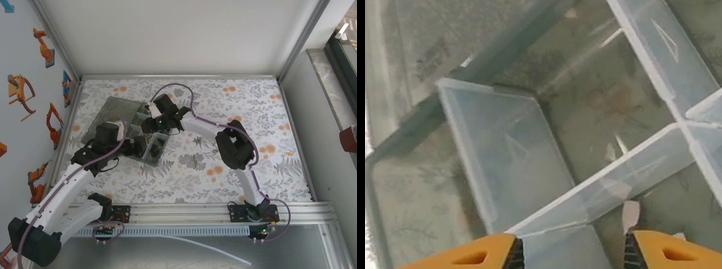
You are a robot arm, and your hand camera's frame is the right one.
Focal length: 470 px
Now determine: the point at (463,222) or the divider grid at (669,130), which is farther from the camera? point at (463,222)
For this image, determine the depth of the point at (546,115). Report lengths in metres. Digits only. 0.216
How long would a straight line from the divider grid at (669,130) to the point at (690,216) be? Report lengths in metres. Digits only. 0.066
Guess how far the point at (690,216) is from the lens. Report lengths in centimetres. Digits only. 17.3
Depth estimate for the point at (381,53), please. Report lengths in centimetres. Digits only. 27.3
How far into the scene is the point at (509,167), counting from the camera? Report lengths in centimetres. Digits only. 17.7
